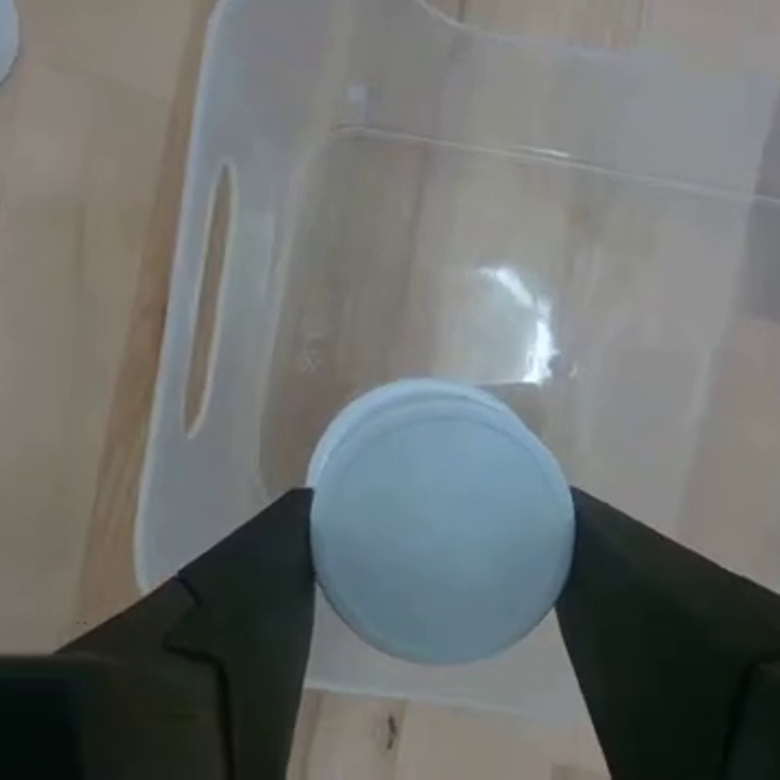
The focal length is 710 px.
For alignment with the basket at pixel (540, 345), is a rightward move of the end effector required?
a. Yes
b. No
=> a
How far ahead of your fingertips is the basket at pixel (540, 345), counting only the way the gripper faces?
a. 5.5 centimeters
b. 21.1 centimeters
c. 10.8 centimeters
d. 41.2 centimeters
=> c
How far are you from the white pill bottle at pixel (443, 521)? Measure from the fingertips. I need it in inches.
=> 0.5 inches
